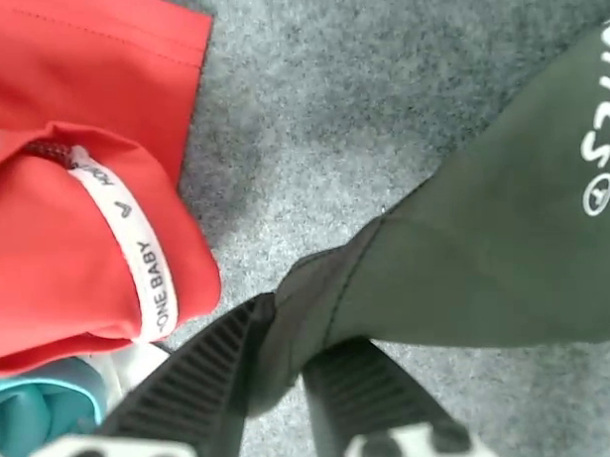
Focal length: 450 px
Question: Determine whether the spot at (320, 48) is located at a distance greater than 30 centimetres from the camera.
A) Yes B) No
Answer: B

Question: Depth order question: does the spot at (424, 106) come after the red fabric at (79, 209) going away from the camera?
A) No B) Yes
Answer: B

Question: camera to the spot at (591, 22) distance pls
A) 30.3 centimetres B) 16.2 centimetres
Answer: B

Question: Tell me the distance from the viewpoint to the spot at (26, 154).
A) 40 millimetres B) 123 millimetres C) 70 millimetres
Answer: B

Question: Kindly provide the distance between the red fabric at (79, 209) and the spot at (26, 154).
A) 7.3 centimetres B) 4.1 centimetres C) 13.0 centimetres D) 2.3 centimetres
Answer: D

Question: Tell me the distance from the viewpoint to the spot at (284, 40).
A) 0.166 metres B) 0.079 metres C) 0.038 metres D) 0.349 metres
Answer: A

